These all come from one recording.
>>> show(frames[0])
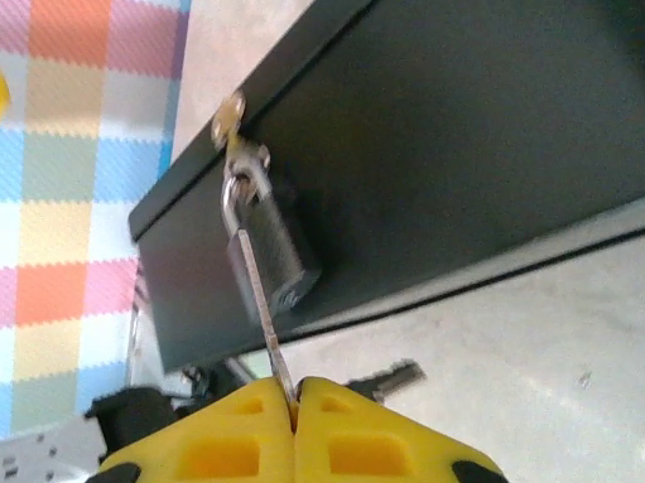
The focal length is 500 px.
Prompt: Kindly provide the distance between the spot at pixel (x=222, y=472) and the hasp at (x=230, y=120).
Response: 12.1 cm

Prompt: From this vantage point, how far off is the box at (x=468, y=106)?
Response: 10.8 cm

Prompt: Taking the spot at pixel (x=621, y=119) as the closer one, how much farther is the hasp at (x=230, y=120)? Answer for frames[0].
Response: 7.9 cm

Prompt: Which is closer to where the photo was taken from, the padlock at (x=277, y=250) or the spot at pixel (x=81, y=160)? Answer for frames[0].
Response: the padlock at (x=277, y=250)

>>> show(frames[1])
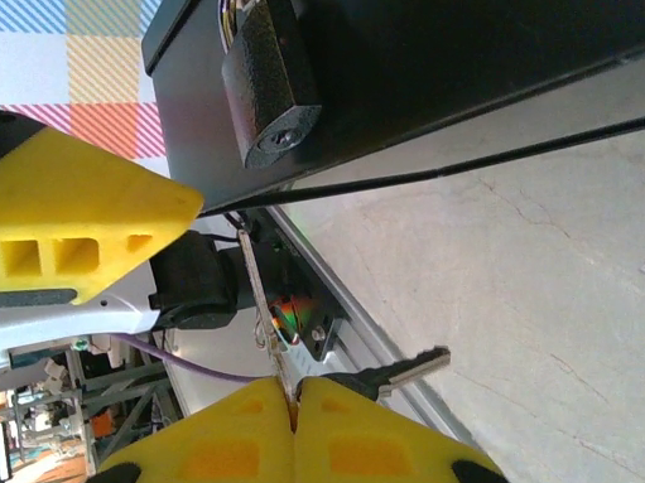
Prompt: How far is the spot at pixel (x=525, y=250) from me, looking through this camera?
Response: 27.9 cm

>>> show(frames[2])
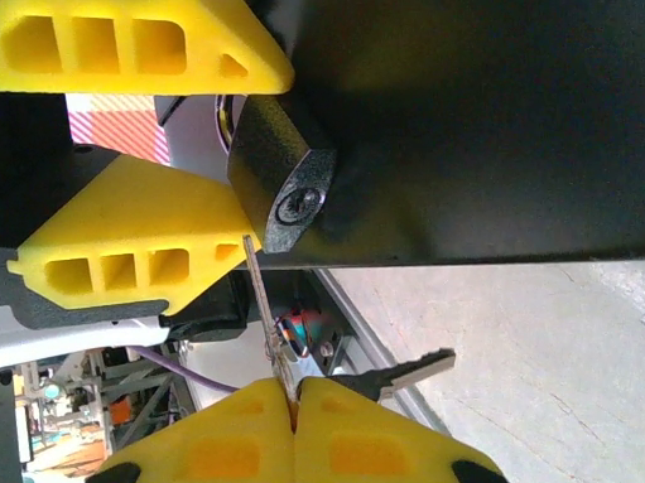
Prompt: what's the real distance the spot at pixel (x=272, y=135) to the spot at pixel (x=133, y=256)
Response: 4.8 cm

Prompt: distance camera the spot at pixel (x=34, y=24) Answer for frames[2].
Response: 8.9 cm

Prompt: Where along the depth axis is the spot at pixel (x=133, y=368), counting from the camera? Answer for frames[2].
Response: 336.1 cm

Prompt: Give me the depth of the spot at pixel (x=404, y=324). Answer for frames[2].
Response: 38.1 cm

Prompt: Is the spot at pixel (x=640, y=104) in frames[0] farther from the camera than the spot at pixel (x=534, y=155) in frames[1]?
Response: nope

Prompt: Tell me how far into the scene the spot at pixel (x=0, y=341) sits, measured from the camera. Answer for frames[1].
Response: 34.5 cm

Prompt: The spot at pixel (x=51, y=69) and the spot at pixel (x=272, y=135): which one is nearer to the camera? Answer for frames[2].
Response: the spot at pixel (x=51, y=69)

